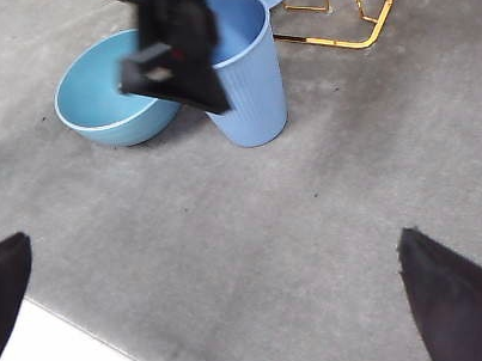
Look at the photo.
In this image, how far are the gripper's fingertips from the bowl located at x=104, y=103 in cm?
About 40.6 cm straight-line.
quick check: the cup located at x=254, y=90 left or right of the tool tip
Easy: right.
Compute the distance along the gripper's forward axis from the finger tips to the cup located at x=254, y=90. In cm, please.
26.4 cm more.
